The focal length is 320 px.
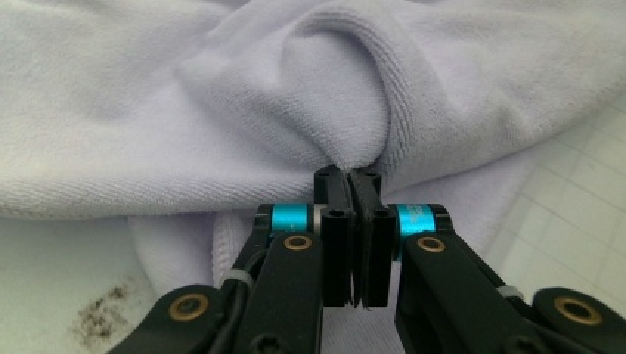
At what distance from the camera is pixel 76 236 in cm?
13.3

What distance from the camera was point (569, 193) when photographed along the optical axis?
144 millimetres

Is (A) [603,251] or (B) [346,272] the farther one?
(A) [603,251]

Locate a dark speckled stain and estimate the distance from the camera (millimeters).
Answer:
[99,316], 119 millimeters

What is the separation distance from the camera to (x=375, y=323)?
0.337 feet

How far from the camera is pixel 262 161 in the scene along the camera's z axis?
0.12m

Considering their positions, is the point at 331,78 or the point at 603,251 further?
the point at 603,251

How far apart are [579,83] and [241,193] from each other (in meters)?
0.17

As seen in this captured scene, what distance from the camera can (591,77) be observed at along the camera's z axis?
0.15 meters

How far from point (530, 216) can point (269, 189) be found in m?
0.12

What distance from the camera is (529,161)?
14.5 cm

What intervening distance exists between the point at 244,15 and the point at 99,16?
0.262 feet

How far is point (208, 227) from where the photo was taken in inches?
4.75

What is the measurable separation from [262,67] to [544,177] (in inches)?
5.37

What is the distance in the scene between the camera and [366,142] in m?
0.10

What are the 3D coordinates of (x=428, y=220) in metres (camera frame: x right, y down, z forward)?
(0.030, 0.011, 0.082)

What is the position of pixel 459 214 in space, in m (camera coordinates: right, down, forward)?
(0.058, 0.015, 0.126)

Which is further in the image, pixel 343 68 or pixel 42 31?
pixel 42 31
